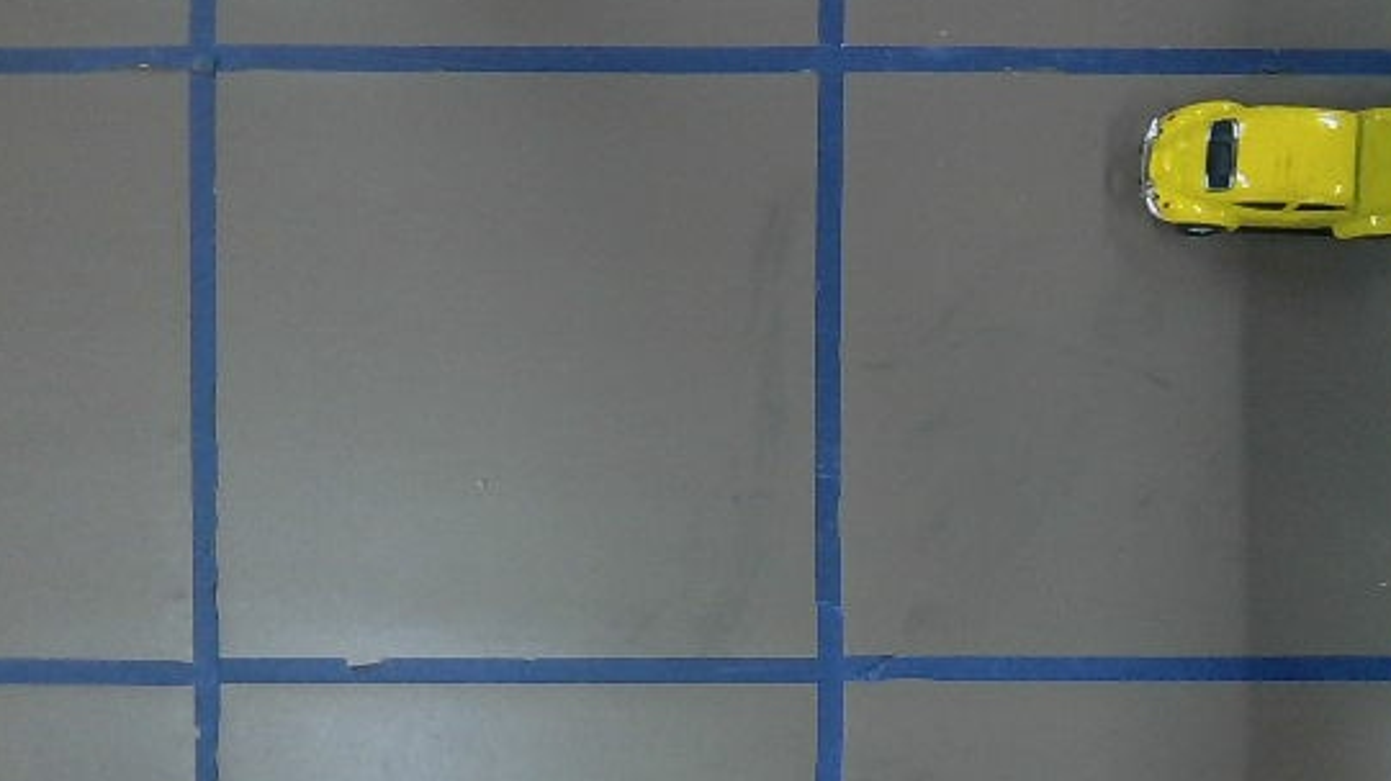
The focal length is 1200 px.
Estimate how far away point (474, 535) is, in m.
0.47
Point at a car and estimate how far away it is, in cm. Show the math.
Position in the image: (1230, 165)
Edges: (1288, 229), (1290, 105)
Apparent span = √((1290 - 1288)² + (229 - 105)²) = 124 px
Actual span ≈ 4.4 cm
Distance = focal length · actual span / apparent span = 1200 · 4.4 / 124 = 42.6 cm
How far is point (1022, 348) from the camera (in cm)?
47.2
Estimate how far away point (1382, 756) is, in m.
0.48
